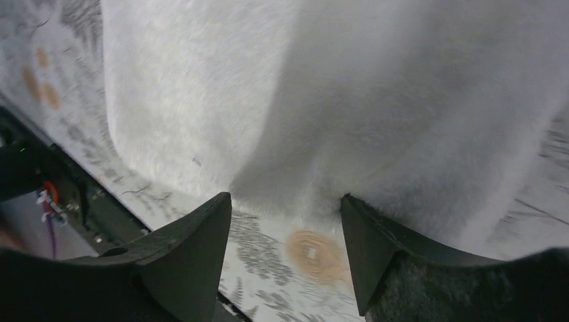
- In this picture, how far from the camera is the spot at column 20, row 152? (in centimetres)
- I'd estimate 34.4 centimetres.
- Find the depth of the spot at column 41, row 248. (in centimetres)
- 54.2 centimetres.
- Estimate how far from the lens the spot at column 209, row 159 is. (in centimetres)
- 18.8 centimetres, roughly.
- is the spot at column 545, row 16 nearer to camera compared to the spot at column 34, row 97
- Yes
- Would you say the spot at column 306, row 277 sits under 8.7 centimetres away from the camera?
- No
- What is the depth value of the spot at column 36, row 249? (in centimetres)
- Maybe 56.2 centimetres.
